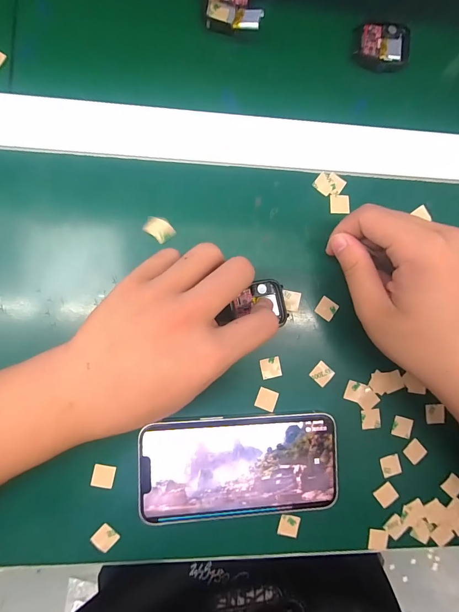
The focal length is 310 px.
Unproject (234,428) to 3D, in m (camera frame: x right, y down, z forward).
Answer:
(0.004, 0.091, 0.230)

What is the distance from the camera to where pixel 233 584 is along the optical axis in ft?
0.795

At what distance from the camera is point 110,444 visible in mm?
223

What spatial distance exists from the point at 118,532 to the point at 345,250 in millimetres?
258

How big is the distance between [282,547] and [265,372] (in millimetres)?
133

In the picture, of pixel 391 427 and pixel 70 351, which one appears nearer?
pixel 70 351

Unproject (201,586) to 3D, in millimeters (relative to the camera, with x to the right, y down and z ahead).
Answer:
(-21, 214, 236)

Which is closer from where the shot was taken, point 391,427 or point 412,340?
point 412,340

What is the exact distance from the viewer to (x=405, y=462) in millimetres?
247

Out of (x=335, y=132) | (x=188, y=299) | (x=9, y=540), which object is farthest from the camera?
(x=335, y=132)

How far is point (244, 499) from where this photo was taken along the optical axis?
22.6cm

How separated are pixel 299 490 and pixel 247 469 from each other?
0.043 m

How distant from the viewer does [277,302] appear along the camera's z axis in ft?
0.769

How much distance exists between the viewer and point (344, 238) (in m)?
0.211

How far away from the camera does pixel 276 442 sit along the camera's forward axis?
23.0 centimetres

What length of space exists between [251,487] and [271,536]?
4.9cm

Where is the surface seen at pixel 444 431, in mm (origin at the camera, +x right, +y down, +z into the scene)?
(174, 102, 251)

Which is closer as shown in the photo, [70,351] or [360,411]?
[70,351]

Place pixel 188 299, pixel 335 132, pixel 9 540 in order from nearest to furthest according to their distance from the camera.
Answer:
pixel 188 299 → pixel 9 540 → pixel 335 132

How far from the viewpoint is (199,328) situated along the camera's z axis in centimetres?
16.5

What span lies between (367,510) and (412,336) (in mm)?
156

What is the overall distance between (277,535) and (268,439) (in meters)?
0.078

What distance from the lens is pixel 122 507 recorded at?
0.741 feet
